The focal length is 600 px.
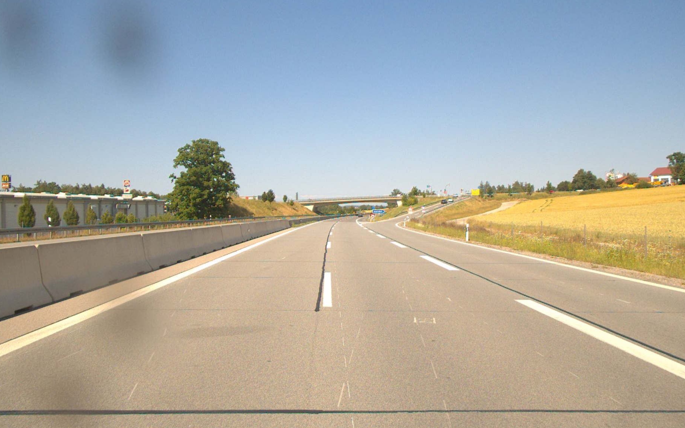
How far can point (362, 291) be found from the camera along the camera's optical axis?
12.1m

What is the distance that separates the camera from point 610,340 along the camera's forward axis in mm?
7563

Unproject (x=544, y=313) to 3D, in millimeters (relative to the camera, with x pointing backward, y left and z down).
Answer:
(-9488, -3183, 1505)

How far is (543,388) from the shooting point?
17.6 ft

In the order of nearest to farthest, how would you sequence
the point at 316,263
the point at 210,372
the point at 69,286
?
the point at 210,372, the point at 69,286, the point at 316,263

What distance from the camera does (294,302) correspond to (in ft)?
34.2

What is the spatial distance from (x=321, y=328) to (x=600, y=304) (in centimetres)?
537

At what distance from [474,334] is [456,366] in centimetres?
163

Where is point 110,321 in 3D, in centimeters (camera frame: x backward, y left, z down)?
(-863, 330, 145)

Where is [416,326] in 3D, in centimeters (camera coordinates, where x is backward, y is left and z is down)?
(-828, -102, 148)

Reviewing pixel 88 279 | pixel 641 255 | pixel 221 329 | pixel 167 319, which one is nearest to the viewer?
pixel 221 329

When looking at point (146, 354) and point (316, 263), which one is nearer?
point (146, 354)

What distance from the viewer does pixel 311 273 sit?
607 inches

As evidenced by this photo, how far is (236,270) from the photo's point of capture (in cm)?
1635

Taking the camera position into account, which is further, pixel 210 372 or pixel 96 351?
pixel 96 351

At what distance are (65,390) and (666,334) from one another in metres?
7.17

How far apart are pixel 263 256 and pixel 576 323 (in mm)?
14300

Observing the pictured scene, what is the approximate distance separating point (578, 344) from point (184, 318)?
17.8ft

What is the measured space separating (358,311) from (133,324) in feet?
11.0

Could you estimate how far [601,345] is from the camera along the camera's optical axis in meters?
7.18

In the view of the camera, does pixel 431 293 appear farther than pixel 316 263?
No

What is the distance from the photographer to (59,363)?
6.23 metres

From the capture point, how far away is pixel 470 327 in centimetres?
824
